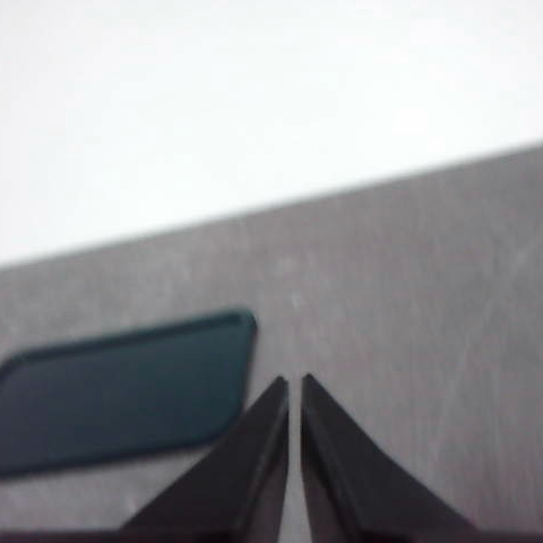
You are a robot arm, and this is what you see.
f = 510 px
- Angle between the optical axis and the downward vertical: 63 deg
